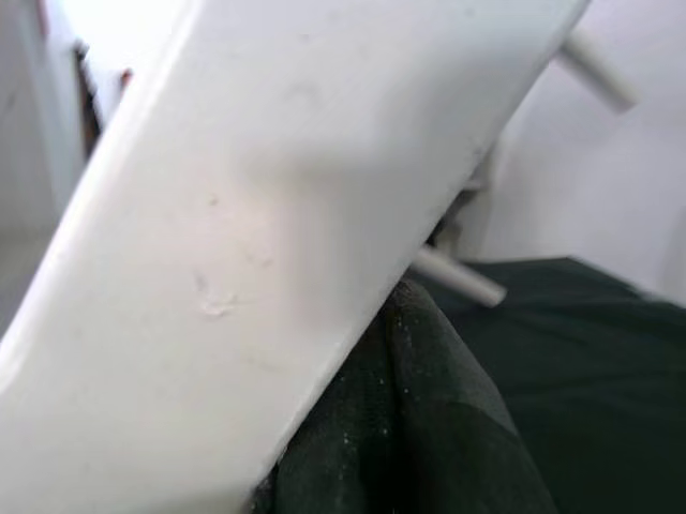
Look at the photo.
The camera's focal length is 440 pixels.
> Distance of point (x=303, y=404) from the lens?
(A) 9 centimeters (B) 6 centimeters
(B)
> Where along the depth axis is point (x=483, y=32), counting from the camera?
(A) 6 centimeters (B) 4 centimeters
(A)
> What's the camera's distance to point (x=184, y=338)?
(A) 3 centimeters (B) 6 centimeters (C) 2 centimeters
(B)
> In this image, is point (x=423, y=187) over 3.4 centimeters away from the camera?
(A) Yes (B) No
(A)
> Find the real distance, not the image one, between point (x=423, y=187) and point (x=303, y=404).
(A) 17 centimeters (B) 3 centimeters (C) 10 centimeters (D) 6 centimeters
(B)
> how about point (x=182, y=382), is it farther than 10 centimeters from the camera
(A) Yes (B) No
(B)
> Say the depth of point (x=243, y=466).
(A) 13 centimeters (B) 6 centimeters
(B)
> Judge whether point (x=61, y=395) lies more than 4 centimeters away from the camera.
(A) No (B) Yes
(B)
